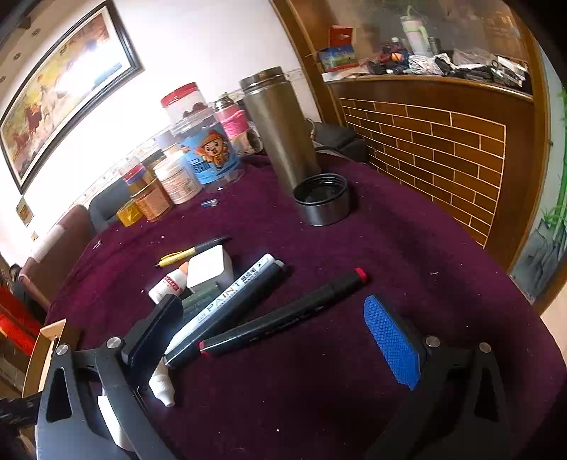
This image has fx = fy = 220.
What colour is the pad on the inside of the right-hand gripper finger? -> Bright blue
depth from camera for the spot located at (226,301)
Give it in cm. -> 18.5 centimetres
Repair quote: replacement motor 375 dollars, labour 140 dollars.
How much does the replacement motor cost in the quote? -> The replacement motor costs 375 dollars.
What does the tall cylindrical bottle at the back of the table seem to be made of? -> Metal
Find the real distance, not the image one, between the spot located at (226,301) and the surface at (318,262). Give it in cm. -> 9.0 centimetres
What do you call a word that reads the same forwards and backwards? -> A palindrome
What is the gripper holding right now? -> The gripper doesn't appear to be holding anything.
